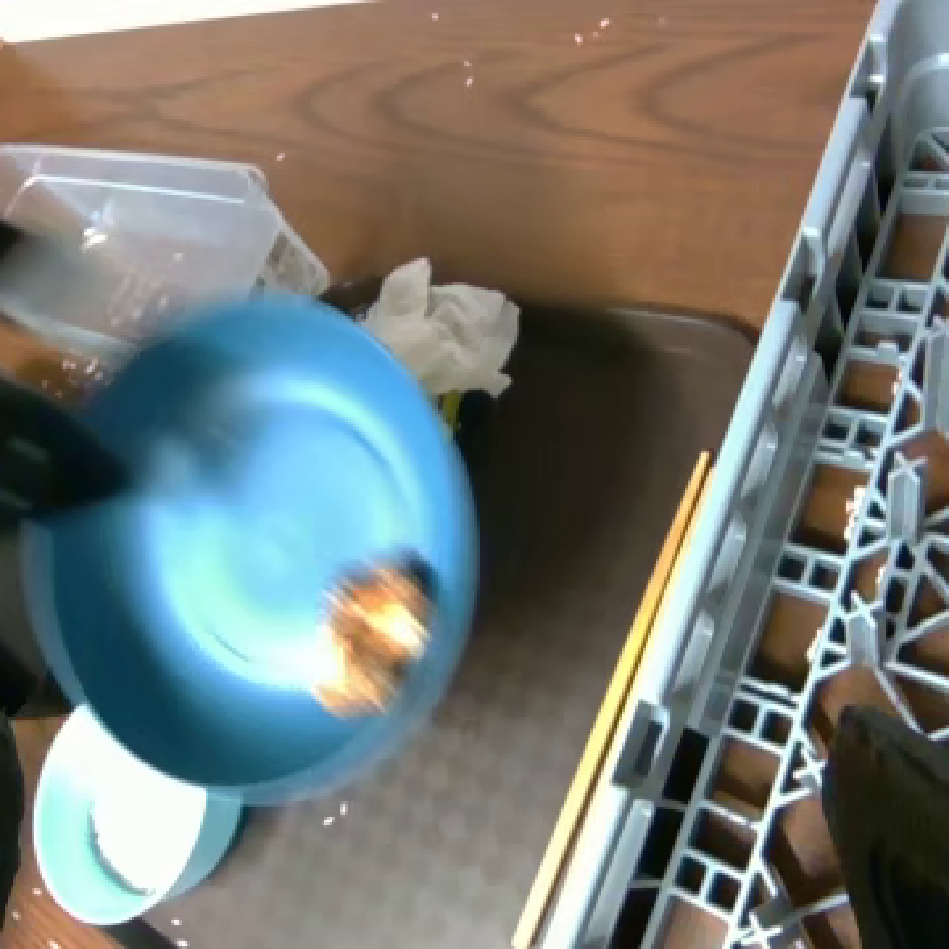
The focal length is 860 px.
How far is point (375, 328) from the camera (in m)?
0.525
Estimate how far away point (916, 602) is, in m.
0.341
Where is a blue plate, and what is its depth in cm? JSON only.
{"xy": [270, 423], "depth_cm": 39.2}
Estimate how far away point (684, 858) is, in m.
0.343
